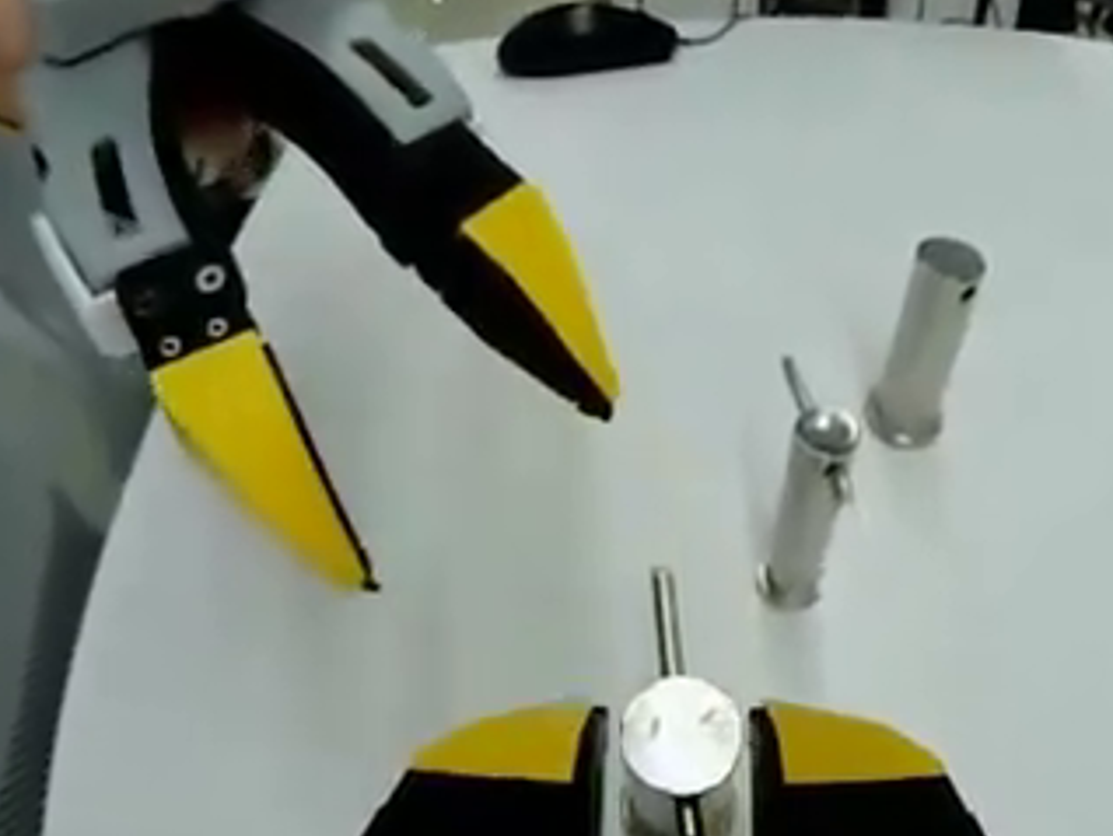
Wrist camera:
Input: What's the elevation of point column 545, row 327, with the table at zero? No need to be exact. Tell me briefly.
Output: It's 0.08 m up.
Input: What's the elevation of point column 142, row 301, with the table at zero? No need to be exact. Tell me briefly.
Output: It's 0.11 m up.
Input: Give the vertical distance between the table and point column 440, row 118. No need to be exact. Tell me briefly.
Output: Its height is 0.11 m.
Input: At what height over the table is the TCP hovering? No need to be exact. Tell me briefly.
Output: The tips are 0.04 m up.
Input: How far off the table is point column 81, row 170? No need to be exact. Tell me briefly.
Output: It's 0.13 m up.
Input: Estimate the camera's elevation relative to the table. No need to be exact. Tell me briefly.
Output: The camera is at 0.17 m.
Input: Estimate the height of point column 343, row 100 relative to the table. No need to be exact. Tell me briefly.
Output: Its height is 0.12 m.
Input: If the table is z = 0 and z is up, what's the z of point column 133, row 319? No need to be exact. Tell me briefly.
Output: It's 0.11 m up.
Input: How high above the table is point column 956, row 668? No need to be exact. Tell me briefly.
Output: Its height is 0.00 m.
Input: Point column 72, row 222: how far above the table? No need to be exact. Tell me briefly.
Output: It's 0.12 m up.
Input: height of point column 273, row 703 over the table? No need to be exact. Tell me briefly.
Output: It's 0.00 m up.
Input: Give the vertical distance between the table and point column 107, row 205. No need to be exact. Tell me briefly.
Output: It's 0.12 m up.
